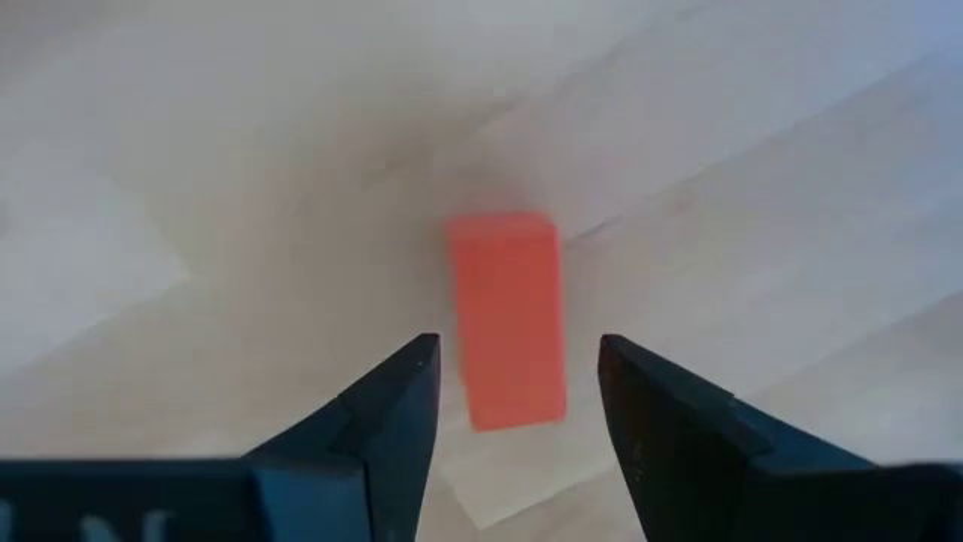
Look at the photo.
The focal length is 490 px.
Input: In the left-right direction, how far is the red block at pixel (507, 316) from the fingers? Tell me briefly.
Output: About 0.003 meters to the left.
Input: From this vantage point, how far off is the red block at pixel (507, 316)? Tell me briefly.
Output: I'd say 0.134 meters.
